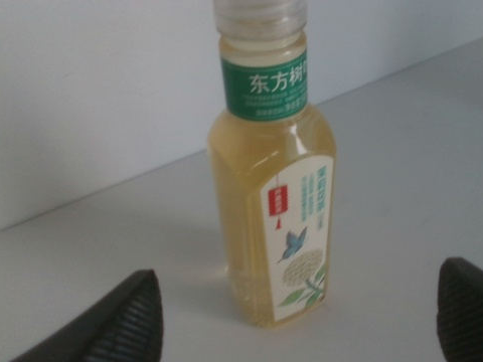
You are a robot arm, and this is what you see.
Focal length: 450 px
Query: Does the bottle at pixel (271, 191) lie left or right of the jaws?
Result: left
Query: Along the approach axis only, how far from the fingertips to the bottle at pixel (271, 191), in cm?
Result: about 11.7 cm
